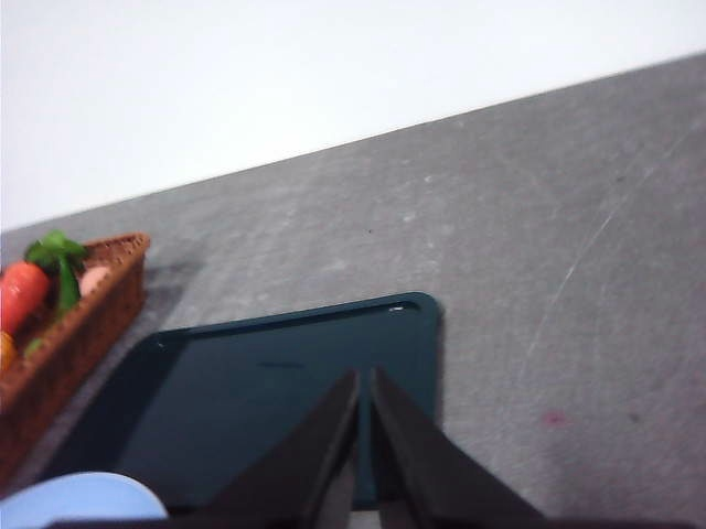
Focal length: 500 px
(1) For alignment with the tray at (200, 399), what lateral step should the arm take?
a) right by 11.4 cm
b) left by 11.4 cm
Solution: b
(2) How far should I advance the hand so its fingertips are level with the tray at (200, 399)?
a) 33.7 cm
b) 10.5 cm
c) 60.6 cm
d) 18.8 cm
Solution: d
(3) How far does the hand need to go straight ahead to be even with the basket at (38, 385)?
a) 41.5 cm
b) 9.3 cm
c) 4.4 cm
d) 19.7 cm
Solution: d
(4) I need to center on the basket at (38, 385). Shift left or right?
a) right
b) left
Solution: b
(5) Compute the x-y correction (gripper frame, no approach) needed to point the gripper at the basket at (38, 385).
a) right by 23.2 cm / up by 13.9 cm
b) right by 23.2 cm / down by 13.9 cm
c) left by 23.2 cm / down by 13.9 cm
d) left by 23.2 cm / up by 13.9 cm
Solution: c
